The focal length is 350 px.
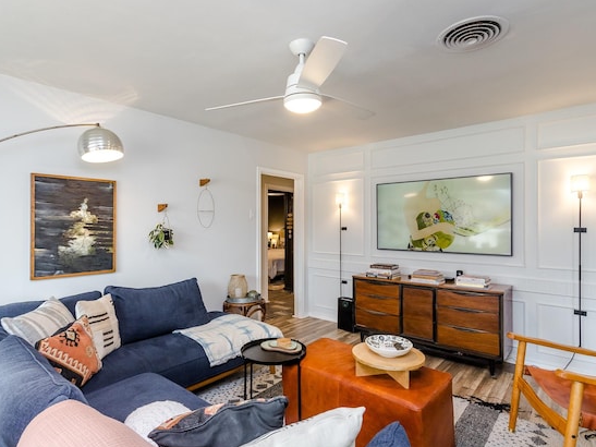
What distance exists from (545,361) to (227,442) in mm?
3697

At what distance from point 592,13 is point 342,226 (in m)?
3.45

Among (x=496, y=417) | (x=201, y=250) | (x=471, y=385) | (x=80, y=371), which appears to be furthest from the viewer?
(x=201, y=250)

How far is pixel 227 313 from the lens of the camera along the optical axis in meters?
3.61

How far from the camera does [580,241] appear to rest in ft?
10.7

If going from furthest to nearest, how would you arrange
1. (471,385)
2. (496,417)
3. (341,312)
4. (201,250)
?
(341,312) > (201,250) > (471,385) > (496,417)

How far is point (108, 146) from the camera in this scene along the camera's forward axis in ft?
8.36

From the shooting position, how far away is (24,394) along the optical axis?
1.05m

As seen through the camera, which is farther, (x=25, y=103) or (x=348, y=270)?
(x=348, y=270)

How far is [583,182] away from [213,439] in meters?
3.63

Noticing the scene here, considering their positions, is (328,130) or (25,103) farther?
(328,130)

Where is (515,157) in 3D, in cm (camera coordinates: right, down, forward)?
(223, -68, 363)

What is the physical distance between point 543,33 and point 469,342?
2611mm

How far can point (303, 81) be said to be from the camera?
6.70ft

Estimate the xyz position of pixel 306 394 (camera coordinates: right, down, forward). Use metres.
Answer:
(0.06, 1.10, 2.27)

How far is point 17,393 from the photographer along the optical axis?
106cm

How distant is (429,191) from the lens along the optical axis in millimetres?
4156

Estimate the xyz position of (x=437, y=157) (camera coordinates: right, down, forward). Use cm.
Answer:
(164, -78, 415)

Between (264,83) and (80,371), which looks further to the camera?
(264,83)

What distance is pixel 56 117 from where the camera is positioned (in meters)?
2.80

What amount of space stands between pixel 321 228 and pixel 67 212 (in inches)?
129

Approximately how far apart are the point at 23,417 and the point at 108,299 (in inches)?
72.4

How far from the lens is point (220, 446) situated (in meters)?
0.95
